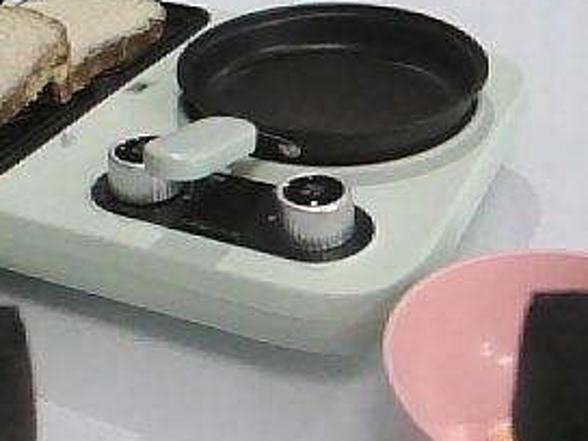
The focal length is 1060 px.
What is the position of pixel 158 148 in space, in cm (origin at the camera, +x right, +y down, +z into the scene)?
(-5.5, -3.0, 43.5)

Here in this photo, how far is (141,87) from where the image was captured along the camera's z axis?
583 millimetres

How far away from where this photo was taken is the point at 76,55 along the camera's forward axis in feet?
1.91

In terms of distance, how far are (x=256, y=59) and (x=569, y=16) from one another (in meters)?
0.31

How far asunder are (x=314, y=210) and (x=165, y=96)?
0.17 meters

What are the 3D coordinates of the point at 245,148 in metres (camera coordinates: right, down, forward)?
(-0.021, -0.031, 0.461)

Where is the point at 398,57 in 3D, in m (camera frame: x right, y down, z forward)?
(0.061, -0.094, 0.608)

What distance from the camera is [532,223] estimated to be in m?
0.57

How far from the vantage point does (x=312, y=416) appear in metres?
0.45

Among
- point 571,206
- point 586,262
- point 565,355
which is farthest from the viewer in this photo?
point 571,206

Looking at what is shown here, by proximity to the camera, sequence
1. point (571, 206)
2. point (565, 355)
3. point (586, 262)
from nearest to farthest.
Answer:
point (565, 355) < point (586, 262) < point (571, 206)

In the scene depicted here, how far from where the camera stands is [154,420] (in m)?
0.45

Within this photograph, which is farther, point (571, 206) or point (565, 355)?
point (571, 206)

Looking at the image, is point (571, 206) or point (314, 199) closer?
point (314, 199)

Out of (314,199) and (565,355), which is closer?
(565,355)

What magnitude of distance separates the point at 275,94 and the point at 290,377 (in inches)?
6.82

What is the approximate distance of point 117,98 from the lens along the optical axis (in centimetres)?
57.1

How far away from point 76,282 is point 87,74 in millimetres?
149

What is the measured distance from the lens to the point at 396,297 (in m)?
0.43

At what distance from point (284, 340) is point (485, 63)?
196mm

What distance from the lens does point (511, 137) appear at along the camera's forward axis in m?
0.56

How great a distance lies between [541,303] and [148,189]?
0.37 m

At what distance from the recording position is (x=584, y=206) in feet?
1.91
